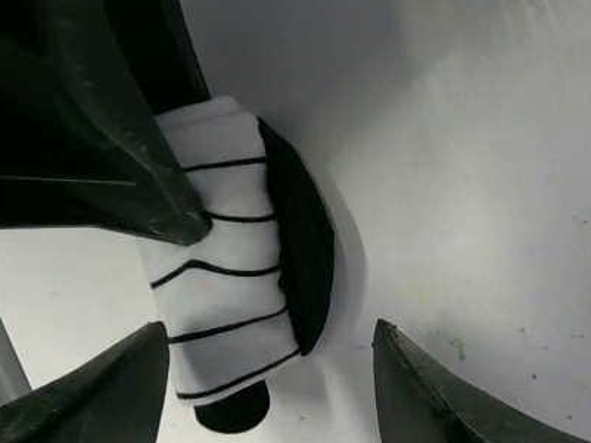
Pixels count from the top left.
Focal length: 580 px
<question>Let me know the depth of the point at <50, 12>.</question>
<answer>Roughly 73 mm.</answer>
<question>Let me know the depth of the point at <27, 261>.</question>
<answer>Roughly 247 mm.</answer>
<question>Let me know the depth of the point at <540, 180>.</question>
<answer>Roughly 136 mm.</answer>
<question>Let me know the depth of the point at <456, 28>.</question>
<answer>Roughly 138 mm.</answer>
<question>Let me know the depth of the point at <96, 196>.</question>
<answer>Roughly 135 mm.</answer>
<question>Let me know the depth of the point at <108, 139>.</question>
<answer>Roughly 111 mm.</answer>
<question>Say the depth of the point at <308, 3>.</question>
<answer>Roughly 154 mm.</answer>
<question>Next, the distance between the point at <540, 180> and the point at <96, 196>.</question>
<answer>Roughly 103 mm.</answer>
